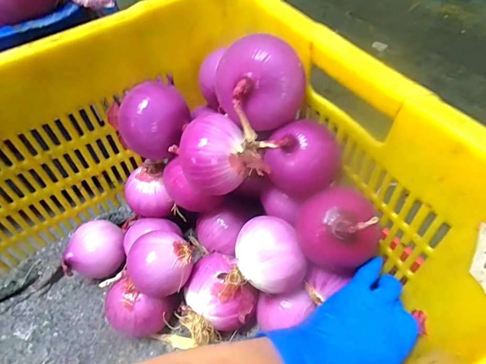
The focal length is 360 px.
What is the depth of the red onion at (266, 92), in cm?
34.4
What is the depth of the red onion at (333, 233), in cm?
32.8
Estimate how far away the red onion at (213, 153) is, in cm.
35.9
